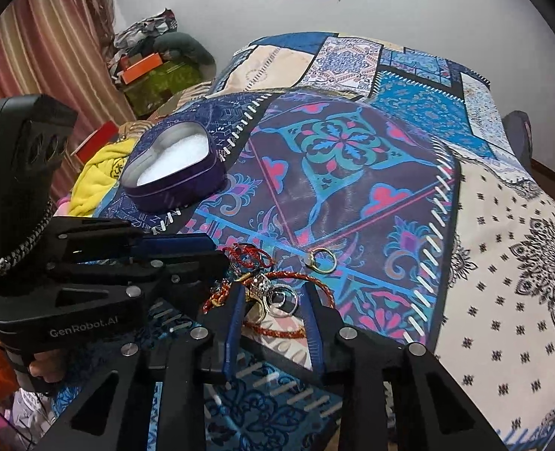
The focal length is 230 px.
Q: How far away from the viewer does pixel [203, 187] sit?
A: Around 18.0 cm.
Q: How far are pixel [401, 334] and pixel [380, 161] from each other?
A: Around 12.2 cm.
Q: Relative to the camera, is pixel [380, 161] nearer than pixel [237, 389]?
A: No.
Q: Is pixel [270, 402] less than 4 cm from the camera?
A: No.
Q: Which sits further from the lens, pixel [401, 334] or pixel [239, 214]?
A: Pixel [239, 214].
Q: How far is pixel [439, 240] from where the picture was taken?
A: Roughly 13.2 cm.
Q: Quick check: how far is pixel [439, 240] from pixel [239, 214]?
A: ~14.8 cm
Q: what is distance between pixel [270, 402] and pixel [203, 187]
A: Somewhere around 15.9 cm.
